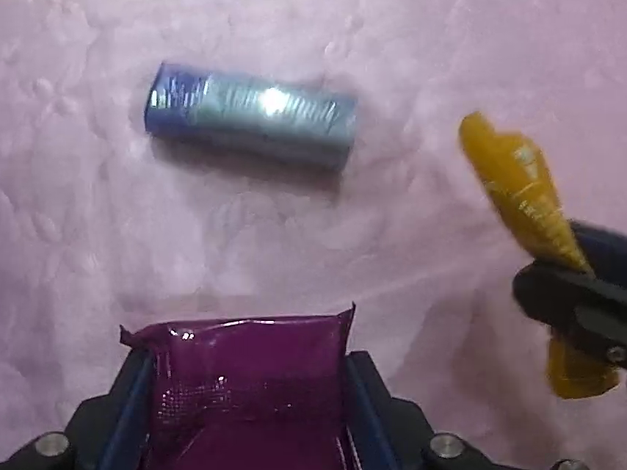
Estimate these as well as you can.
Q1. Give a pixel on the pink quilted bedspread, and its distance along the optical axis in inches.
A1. x=312, y=4, 8 inches

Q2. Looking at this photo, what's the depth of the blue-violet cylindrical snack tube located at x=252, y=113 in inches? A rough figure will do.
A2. 6 inches

